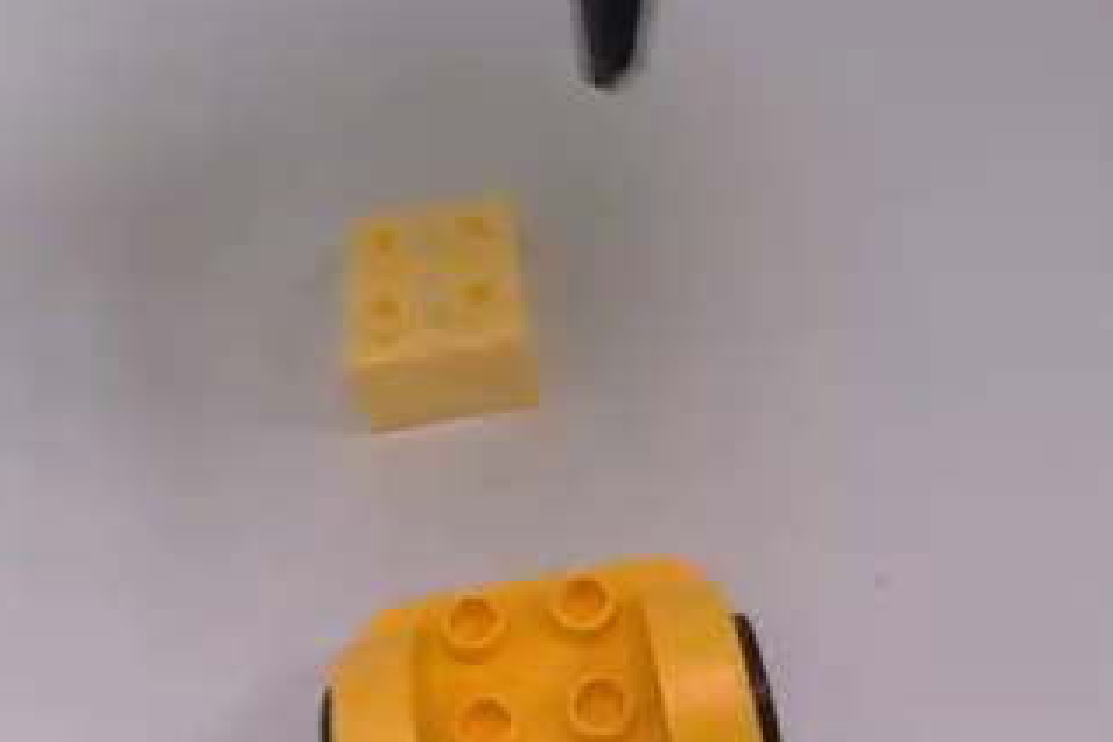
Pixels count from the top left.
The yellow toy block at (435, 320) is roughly 0.032 metres across.
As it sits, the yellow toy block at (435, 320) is 0.022 metres tall.
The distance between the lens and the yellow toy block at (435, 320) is 0.236 metres.
